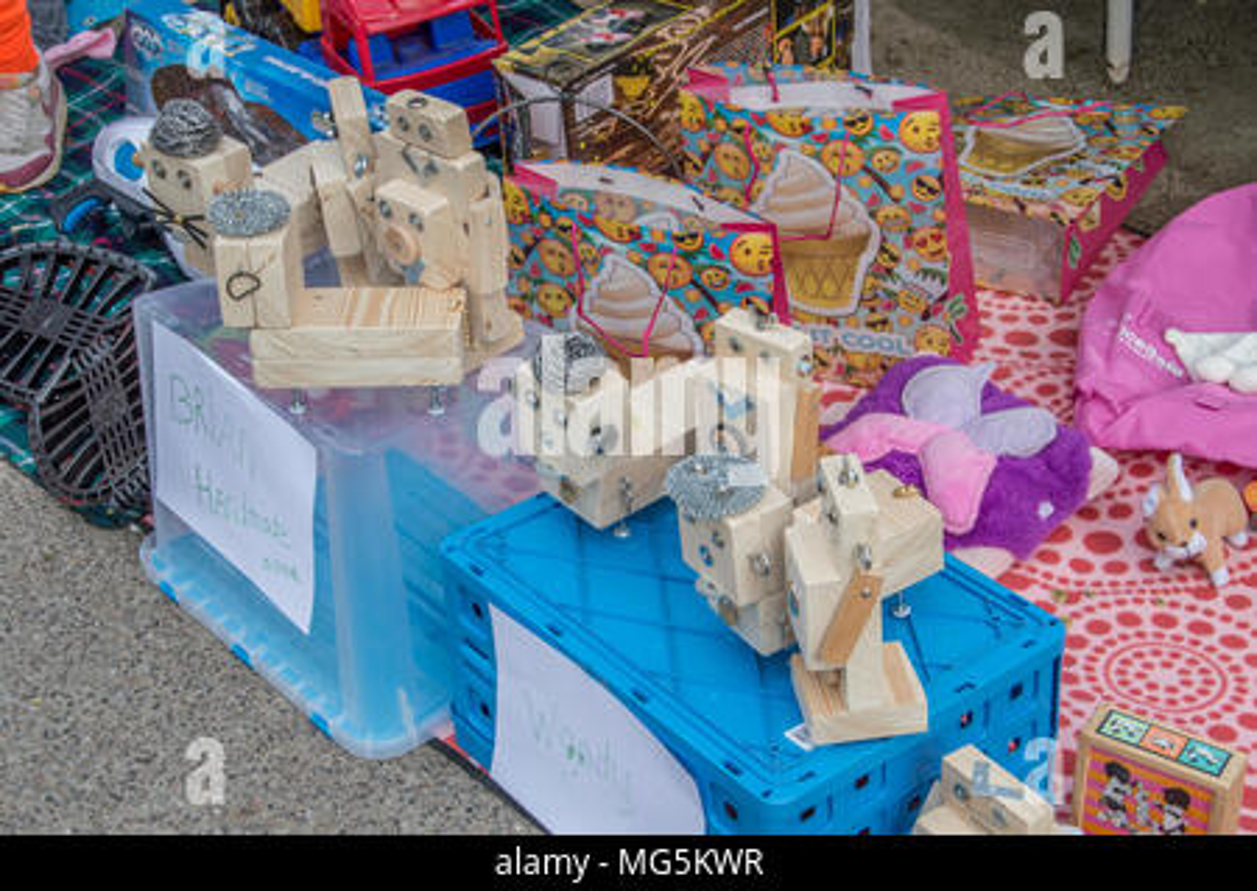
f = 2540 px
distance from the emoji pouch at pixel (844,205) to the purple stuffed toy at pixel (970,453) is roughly 29 centimeters
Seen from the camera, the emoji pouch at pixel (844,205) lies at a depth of 237 centimeters.
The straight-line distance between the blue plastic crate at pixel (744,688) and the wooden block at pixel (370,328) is 42 centimeters.
